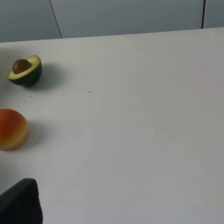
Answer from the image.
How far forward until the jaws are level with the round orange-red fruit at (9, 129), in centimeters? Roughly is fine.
29

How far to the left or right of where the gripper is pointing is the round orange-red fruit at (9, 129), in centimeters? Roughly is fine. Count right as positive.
-19

